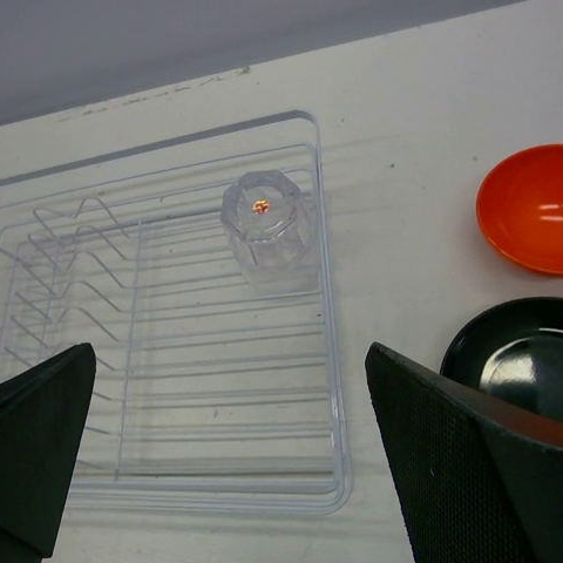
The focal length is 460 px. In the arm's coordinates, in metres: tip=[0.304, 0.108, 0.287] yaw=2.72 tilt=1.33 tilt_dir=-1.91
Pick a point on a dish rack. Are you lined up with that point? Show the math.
Dish rack: at (102, 251)
Where the gripper would land if lowered vertically: (336, 440)
Gap right in the image ≈ -0.248 m
Gap up in the image ≈ 0.220 m
Image right, in the arm's axes = (cos(yaw), sin(yaw)) = (cos(2.72), sin(2.72)) = (-0.912, 0.409)
Image up, in the arm's axes = (-sin(yaw), cos(yaw)) = (-0.409, -0.912)
Move = gap right × image right + gap up × image up = -0.248 × (-0.912, 0.409) + 0.220 × (-0.409, -0.912) = (0.136, -0.302) m
Target = tip + move = (0.304, 0.108) + (0.136, -0.302) = (0.440, -0.194) m
Length of the move = √(0.136² + (-0.302)²) = 0.331 m
Lined up (within 0.02 m)? 0.331 ≥ 0.02, so no
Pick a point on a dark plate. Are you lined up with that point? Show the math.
Dark plate: at (528, 352)
Where the gripper would land if lowered vertically: (336, 440)
Gap right in the image ≈ 0.151 m
Gap up in the image ≈ 0.057 m
Image right, in the arm's axes = (cos(yaw), sin(yaw)) = (cos(2.72), sin(2.72)) = (-0.912, 0.409)
Image up, in the arm's axes = (-sin(yaw), cos(yaw)) = (-0.409, -0.912)
Move = gap right × image right + gap up × image up = 0.151 × (-0.912, 0.409) + 0.057 × (-0.409, -0.912) = (-0.161, 0.010) m
Target = tip + move = (0.304, 0.108) + (-0.161, 0.010) = (0.143, 0.118) m
Length of the move = √((-0.161)² + 0.010²) = 0.161 m
Lined up (within 0.02 m)? 0.161 ≥ 0.02, so no
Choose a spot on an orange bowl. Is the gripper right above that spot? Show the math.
Orange bowl: at (538, 198)
Where the gripper would land if lowered vertically: (336, 440)
Gap right in the image ≈ 0.186 m
Gap up in the image ≈ 0.180 m
Image right, in the arm's axes = (cos(yaw), sin(yaw)) = (cos(2.72), sin(2.72)) = (-0.912, 0.409)
Image up, in the arm's axes = (-sin(yaw), cos(yaw)) = (-0.409, -0.912)
Move = gap right × image right + gap up × image up = 0.186 × (-0.912, 0.409) + 0.180 × (-0.409, -0.912) = (-0.243, -0.088) m
Target = tip + move = (0.304, 0.108) + (-0.243, -0.088) = (0.061, 0.020) m
Length of the move = √((-0.243)² + (-0.088)²) = 0.258 m
Lined up (within 0.02 m)? 0.258 ≥ 0.02, so no
